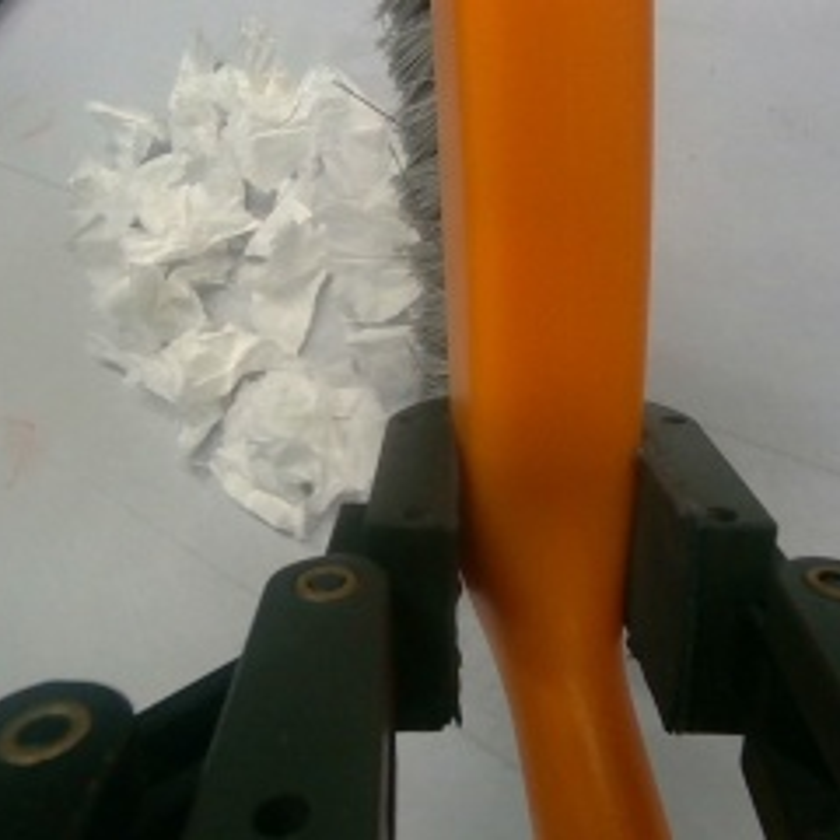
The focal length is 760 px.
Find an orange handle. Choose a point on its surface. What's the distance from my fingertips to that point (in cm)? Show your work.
Where the fingertips would meet: pixel (527, 463), depth ≈ 11.2 cm
Orange handle: pixel (544, 61), depth ≈ 7.8 cm
Forward = object depth - fingertip depth = 7.8 - 11.2 = -3.4 cm
Right of the fingertips ≈ -0.1 cm
Down from the fingertips ≈ -4.4 cm
Straight-line distance = √(forward² + right² + down²) = √((-3.4)² + (-0.1)² + (-4.4)²) = 5.6 cm
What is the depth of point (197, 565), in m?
0.226
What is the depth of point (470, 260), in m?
0.086
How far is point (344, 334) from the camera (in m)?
0.230
